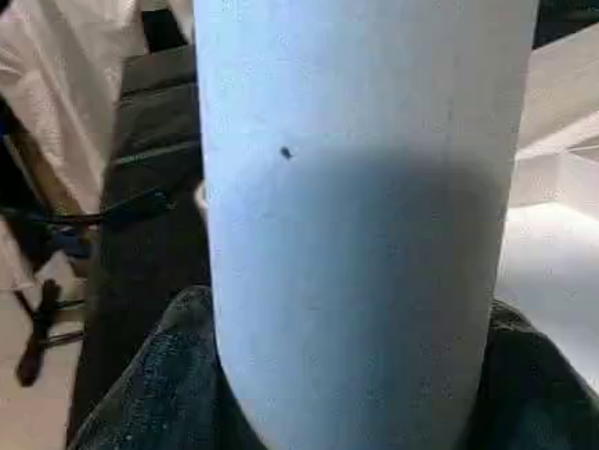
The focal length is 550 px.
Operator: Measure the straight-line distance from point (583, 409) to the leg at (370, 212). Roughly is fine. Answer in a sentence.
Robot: The vector from point (583, 409) to the leg at (370, 212) has a length of 4 centimeters.
